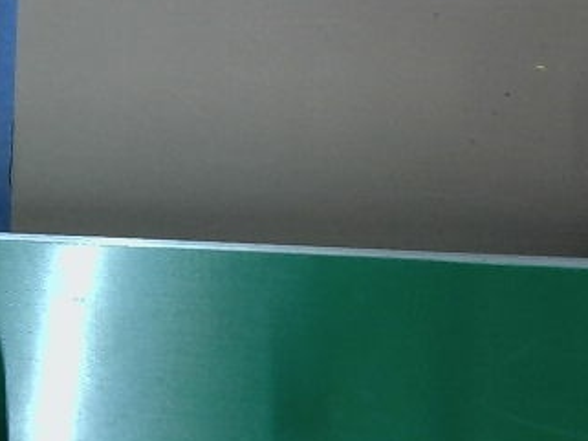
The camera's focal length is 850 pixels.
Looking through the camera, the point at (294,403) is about 20 centimeters away.
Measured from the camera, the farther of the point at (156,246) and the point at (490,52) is the point at (490,52).
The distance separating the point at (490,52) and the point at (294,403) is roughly 12 centimeters.
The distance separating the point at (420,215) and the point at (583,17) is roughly 7 centimeters.
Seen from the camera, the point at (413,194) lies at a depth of 26 centimeters.
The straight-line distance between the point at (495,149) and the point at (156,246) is 11 centimeters.
